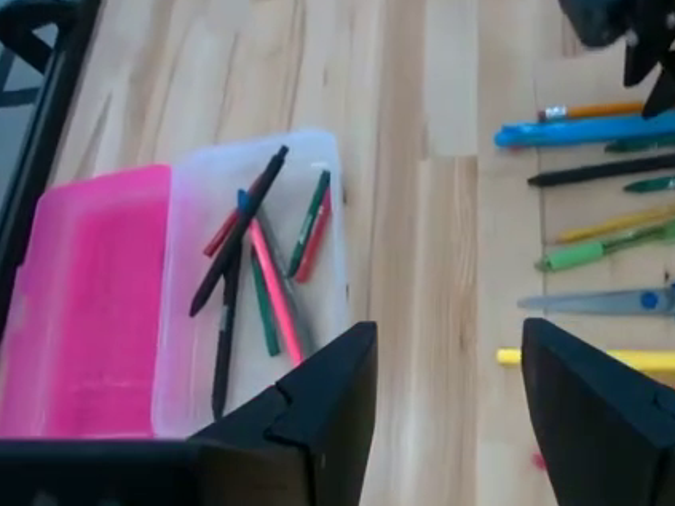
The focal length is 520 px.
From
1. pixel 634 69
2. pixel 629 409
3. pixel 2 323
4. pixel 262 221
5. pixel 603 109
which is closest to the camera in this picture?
pixel 629 409

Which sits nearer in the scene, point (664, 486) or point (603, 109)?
point (664, 486)

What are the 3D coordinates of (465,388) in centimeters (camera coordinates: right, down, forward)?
(8.3, 8.8, 32.7)

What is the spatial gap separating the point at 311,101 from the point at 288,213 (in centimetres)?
10.5

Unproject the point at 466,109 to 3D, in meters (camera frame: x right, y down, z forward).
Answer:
(0.101, -0.112, 0.394)

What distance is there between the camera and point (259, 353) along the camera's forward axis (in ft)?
1.258

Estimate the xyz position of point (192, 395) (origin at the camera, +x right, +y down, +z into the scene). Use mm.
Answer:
(-102, 102, 385)

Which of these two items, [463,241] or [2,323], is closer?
[463,241]

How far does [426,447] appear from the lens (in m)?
0.324

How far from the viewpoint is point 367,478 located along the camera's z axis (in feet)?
1.086

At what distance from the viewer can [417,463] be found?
323mm

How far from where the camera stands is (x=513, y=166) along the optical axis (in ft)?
1.197

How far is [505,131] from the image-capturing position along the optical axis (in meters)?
0.366

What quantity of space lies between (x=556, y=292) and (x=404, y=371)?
0.373 feet

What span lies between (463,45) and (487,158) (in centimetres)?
10.8

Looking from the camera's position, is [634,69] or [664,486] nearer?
[664,486]

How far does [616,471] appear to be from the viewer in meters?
0.063

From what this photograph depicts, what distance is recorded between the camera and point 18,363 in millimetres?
425

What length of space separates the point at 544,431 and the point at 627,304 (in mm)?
262

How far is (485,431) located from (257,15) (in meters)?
0.424

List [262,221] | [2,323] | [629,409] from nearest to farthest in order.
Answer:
[629,409] < [262,221] < [2,323]

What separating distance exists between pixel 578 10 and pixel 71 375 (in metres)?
0.433

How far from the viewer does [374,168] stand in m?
0.405
